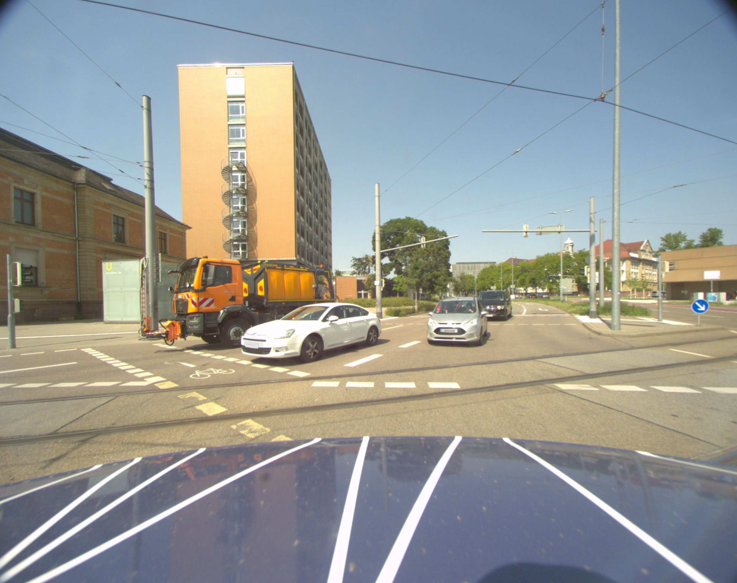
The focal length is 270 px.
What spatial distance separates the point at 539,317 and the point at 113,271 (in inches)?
1191

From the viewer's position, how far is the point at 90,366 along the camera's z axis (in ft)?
24.7

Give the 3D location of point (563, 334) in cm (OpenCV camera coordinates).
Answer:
(862, 192, 1206)

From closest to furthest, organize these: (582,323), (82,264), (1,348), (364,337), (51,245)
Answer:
(364,337) < (1,348) < (582,323) < (51,245) < (82,264)

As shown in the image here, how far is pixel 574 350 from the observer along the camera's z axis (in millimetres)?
8583

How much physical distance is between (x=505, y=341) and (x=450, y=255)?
4968 centimetres

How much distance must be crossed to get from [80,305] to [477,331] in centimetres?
2985

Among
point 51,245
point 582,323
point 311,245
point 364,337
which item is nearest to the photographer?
point 364,337

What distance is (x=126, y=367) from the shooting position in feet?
24.3

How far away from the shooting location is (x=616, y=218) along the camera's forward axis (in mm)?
10295

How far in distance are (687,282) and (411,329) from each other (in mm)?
50761

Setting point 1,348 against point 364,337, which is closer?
point 364,337

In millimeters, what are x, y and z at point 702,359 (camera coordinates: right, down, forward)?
(8542, 1739, 6977)

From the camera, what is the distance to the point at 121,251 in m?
25.1

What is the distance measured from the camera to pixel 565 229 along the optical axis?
56.5ft

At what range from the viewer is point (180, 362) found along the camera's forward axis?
25.3 feet

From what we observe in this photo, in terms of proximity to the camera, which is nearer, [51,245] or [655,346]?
[655,346]

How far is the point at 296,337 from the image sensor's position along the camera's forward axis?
631cm

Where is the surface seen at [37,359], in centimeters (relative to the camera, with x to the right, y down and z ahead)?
(-1096, 224, 889)

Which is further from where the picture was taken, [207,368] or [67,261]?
[67,261]

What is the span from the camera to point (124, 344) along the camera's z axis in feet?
37.1

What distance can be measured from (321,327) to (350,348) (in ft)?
4.07

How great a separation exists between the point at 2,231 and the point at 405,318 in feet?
93.1
